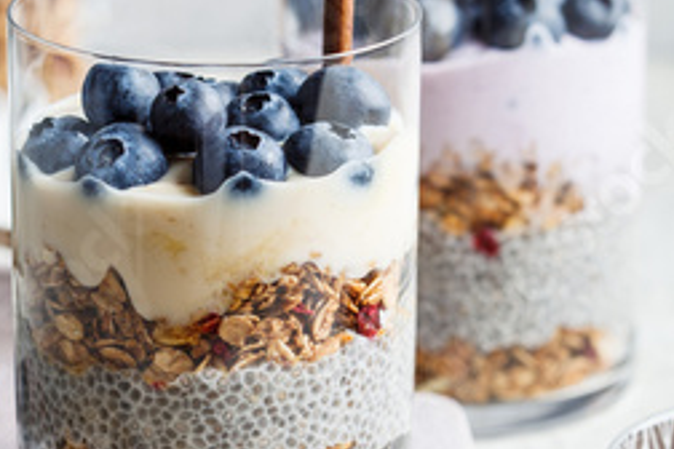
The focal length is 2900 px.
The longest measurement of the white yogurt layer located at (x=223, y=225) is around seventy-two millimetres.
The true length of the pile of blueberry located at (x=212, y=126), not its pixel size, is sixty-six millimetres.
